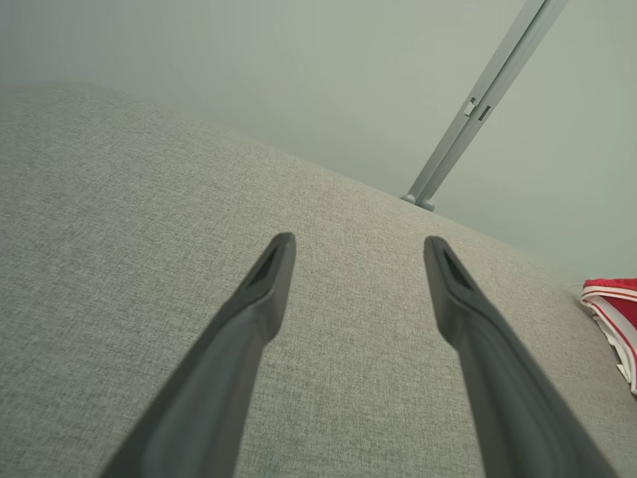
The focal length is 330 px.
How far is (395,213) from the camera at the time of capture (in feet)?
1.219

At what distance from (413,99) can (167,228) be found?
55.6cm

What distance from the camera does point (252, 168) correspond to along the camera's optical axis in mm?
331

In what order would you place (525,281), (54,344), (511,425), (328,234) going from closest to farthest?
1. (511,425)
2. (54,344)
3. (328,234)
4. (525,281)

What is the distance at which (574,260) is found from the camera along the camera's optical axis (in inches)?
32.20

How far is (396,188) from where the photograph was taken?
74.2 centimetres

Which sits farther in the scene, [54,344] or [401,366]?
[401,366]

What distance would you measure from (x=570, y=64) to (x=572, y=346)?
575 millimetres

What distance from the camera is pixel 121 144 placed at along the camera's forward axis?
0.284 meters

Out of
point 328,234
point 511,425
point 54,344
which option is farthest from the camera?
point 328,234

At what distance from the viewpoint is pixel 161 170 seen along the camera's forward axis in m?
0.275

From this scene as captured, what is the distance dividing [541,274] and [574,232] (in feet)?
1.720

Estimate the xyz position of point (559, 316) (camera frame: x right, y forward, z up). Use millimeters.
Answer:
(265, 333, -86)

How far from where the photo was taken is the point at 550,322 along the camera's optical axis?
0.318 metres

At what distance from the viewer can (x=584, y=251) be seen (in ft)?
2.619

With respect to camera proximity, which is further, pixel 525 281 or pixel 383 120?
pixel 383 120

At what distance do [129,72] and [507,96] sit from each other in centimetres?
73.3

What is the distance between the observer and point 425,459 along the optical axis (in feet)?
0.575

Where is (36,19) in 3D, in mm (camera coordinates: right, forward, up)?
(-487, 561, 378)

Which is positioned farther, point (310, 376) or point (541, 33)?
point (541, 33)

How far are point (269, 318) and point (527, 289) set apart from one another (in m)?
0.368

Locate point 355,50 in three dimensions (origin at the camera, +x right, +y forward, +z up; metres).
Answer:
(0.068, 0.571, 0.341)

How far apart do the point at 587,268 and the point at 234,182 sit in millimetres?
988
